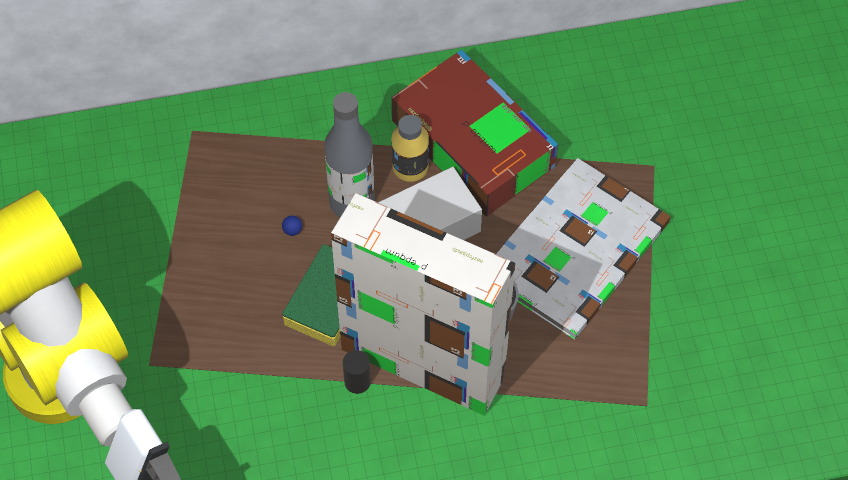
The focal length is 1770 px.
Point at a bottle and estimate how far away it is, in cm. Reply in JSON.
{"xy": [410, 149], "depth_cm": 228.2}
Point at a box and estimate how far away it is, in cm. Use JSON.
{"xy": [477, 131], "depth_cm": 231.7}
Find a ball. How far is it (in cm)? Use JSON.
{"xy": [291, 225], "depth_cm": 228.4}
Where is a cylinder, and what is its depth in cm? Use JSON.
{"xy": [356, 371], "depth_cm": 214.7}
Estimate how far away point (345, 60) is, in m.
2.719
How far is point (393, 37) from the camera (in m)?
2.692
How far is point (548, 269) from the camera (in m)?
2.262
